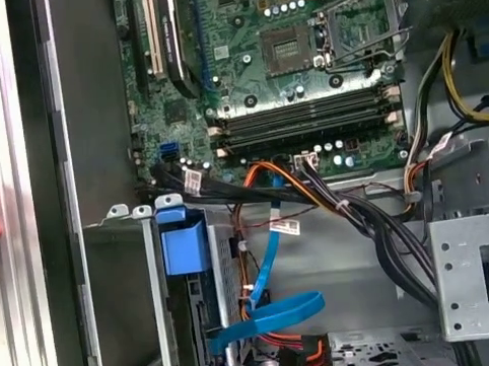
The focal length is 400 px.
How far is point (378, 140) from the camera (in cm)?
34.0
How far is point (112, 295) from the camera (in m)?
0.314
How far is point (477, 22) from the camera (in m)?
0.306
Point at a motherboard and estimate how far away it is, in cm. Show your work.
Position in the image: (240, 78)
Edge pixels: (126, 89), (398, 83)
Size in pixels = sqrt((398 - 126)^2 + (89 - 83)^2) = 272 px
True size ≈ 24.8 cm
Distance from the camera = focal length * true size / size in pixels = 400 * 24.8 / 272 = 36.5 cm
